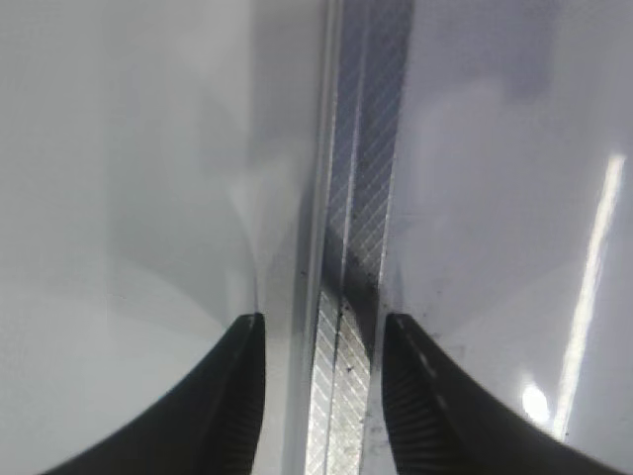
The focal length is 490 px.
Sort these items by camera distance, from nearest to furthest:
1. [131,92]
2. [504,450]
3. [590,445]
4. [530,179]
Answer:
[504,450] < [131,92] < [530,179] < [590,445]

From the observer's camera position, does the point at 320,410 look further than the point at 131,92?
Yes

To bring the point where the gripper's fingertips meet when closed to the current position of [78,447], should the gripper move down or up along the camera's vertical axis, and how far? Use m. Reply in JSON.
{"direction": "down", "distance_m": 0.026}

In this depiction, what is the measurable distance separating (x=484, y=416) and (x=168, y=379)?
88 millimetres

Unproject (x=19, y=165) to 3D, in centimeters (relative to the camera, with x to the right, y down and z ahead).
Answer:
(-6.7, -1.3, 11.1)

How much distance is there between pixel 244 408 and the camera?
0.302ft

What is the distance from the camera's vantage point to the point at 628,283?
0.488 ft

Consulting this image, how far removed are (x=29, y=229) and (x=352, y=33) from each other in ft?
0.292

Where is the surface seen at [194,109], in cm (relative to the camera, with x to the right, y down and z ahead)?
(-2.9, -2.6, 11.5)

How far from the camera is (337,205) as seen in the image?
12.7 cm

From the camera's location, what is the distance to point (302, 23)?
0.373 feet

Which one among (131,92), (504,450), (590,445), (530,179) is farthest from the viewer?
(590,445)

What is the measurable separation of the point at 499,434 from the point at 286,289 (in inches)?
2.80

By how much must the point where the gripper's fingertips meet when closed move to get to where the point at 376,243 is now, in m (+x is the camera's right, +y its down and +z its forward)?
(0.013, -0.029, 0.010)

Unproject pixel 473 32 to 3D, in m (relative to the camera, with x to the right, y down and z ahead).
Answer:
(0.038, -0.046, 0.119)

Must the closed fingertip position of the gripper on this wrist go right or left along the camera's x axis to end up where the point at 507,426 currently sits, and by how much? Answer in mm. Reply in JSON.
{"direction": "right", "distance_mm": 26}

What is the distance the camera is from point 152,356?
13.0cm

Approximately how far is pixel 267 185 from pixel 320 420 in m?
0.071

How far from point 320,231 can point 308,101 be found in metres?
0.033

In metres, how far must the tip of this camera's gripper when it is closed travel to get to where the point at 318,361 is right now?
0.019

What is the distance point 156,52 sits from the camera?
11.0 centimetres

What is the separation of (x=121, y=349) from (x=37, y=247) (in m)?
0.033

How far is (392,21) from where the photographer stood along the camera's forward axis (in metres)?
0.115

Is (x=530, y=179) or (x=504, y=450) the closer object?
(x=504, y=450)

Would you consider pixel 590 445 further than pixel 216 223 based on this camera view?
Yes

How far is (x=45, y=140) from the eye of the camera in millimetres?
111

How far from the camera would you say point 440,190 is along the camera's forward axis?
0.423ft
